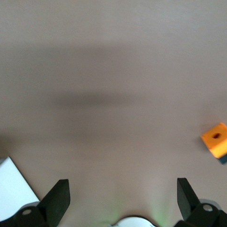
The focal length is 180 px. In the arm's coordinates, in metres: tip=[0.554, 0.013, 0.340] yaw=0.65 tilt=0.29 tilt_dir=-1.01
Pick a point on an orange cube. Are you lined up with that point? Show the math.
Orange cube: pixel (221, 142)
Going straight down, the gripper lands at: (133, 85)
Offset right in the image ≈ 0.225 m
Offset up in the image ≈ -0.133 m
Image right, in the arm's axes = (cos(yaw), sin(yaw)) = (cos(0.65), sin(0.65)) = (0.796, 0.605)
Image up, in the arm's axes = (-sin(yaw), cos(yaw)) = (-0.605, 0.796)
Move = offset right * image right + offset up * image up = 0.225 * (0.796, 0.605) + (-0.133) * (-0.605, 0.796) = (0.260, 0.030) m
Target = tip + move = (0.554, 0.013) + (0.260, 0.030) = (0.814, 0.043) m
Length of the move = sqrt(0.260^2 + 0.030^2) = 0.262 m
Lined up (within 0.02 m)? 0.262 >= 0.02, so no
